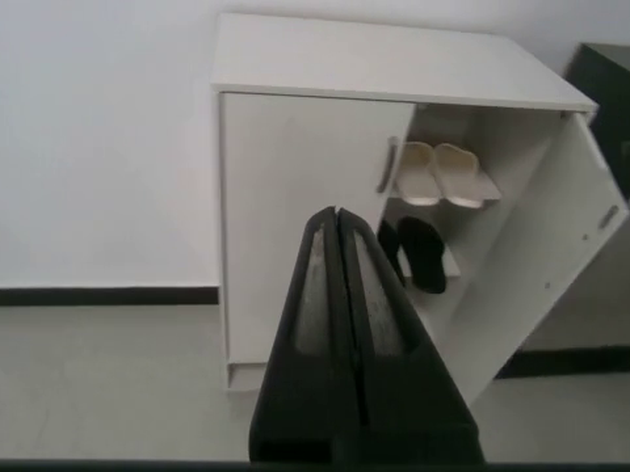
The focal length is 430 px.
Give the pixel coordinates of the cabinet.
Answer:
[382,59]

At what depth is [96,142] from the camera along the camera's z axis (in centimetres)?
79.8

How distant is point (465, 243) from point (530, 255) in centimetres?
15.8

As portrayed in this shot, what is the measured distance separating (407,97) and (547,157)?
0.879 ft

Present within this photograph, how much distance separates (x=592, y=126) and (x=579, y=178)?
22.3 centimetres

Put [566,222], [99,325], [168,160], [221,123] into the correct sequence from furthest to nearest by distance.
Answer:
[99,325] → [168,160] → [566,222] → [221,123]

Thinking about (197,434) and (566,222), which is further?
(197,434)

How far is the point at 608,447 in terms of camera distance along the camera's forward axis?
1047mm

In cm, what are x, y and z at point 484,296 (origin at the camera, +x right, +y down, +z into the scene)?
(33.3, 12.0, 84.7)

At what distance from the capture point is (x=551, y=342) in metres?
1.02

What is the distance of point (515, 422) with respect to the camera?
3.451 ft

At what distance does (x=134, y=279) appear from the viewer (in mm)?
1057

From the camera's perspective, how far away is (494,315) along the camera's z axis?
0.84m

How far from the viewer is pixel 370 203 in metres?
0.64

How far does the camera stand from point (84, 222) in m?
0.92

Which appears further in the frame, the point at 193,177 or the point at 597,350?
the point at 597,350

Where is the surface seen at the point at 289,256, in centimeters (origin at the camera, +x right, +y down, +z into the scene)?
(-4.2, 3.2, 68.1)

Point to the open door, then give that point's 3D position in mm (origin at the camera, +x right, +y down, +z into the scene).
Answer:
(566, 249), at (390, 22, 673)

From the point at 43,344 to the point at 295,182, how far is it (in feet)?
2.69
